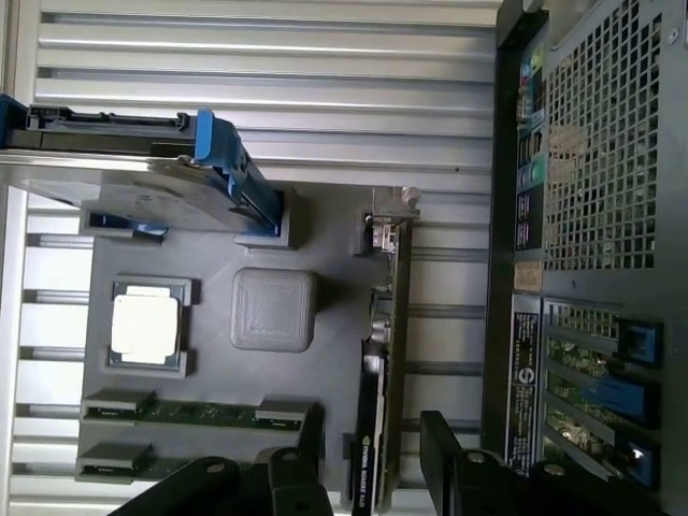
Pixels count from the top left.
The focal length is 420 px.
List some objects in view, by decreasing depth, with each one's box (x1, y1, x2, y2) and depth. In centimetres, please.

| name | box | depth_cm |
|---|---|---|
| gray plastic tray | [78, 185, 386, 490] | 28.8 |
| green RAM module | [78, 457, 189, 481] | 27.5 |
| green RAM module | [84, 399, 301, 432] | 27.0 |
| gray square block | [230, 268, 316, 353] | 14.8 |

